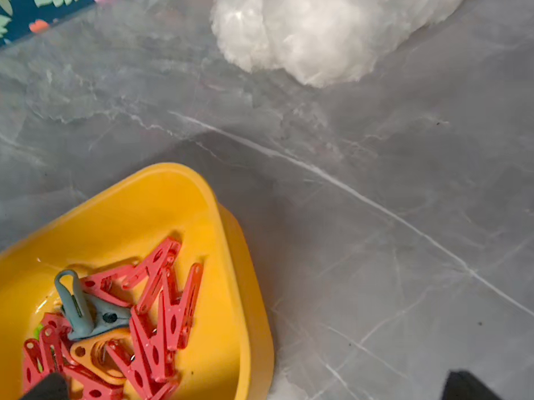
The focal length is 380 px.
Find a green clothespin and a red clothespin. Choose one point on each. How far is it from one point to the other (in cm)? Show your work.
Green clothespin: pixel (91, 316), depth ~ 29.6 cm
Red clothespin: pixel (164, 254), depth ~ 29.5 cm
Gap in the image plane ~ 7.3 cm
Depth gap = 29.6 - 29.5 = 0.1 cm
Distance = sqrt(gap in the image plane**2 + depth gap**2) = sqrt(7.3**2 + 0.1**2) = 7.3 cm
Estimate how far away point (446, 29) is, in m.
0.271
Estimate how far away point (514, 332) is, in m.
0.199
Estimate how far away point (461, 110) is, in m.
0.248
